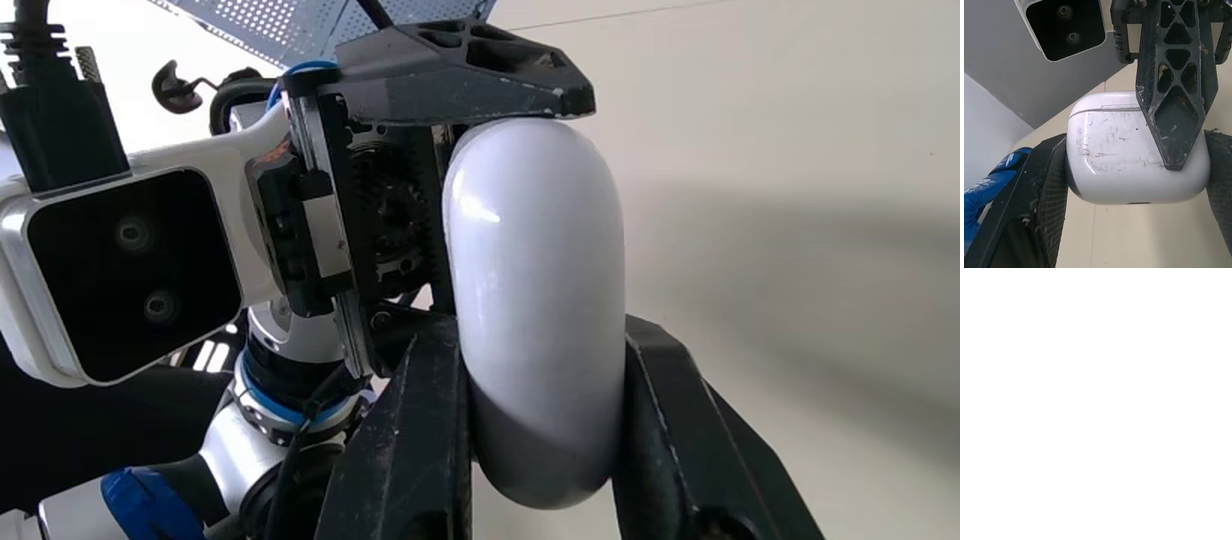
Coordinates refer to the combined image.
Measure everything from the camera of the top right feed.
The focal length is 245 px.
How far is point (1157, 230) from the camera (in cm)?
24.3
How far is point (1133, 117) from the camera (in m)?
0.09
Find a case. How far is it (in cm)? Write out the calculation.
Position in the image: (1109, 153)
Opposite edges: (1136, 99), (1139, 202)
Size in the image = √((1139 - 1136)² + (202 - 99)²) = 103 px
Real size ≈ 3.7 cm
Depth = focal length × real size / size in the image = 245 × 3.7 / 103 = 8.8 cm
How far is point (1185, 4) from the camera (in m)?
0.09
